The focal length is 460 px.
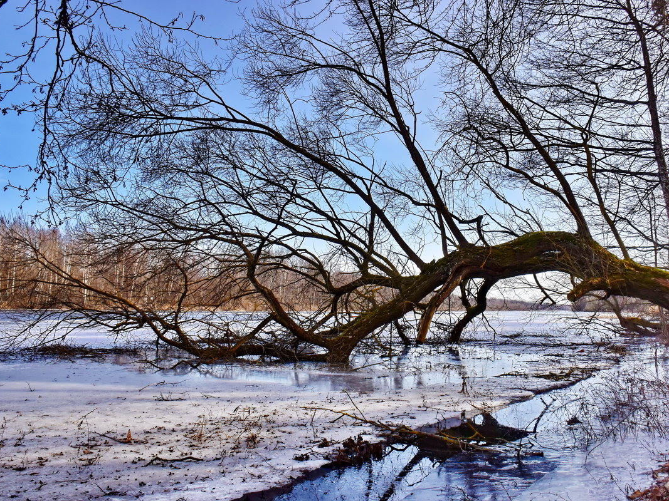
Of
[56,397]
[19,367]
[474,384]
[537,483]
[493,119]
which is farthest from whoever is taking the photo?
[493,119]

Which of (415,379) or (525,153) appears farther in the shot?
(525,153)

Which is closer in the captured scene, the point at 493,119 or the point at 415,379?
the point at 415,379

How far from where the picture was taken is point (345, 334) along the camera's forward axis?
10162 millimetres

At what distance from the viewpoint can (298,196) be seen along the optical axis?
1290 cm

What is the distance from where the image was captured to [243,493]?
3.43 meters

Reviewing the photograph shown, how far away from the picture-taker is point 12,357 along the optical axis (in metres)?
11.6

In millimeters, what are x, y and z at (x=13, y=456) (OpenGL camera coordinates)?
(-2840, -1822, -3994)

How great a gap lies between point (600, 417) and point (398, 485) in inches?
140

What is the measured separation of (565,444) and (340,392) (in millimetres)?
3349

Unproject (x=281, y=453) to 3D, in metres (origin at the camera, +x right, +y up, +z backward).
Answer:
(-0.51, -1.92, -4.32)

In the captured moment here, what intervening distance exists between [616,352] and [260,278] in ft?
35.4

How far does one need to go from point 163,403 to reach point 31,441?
1921mm

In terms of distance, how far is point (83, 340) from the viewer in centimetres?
1624

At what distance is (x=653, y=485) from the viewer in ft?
12.0

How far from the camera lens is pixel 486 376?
9.11 meters

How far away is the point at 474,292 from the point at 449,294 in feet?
13.5

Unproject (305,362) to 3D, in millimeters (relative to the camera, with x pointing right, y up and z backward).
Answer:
(-707, -2745, -11138)

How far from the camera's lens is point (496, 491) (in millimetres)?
3693

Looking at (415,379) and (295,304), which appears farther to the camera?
(295,304)

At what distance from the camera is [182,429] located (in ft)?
16.2

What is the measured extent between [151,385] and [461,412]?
5052 millimetres

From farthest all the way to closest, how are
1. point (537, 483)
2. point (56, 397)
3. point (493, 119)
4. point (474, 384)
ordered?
1. point (493, 119)
2. point (474, 384)
3. point (56, 397)
4. point (537, 483)
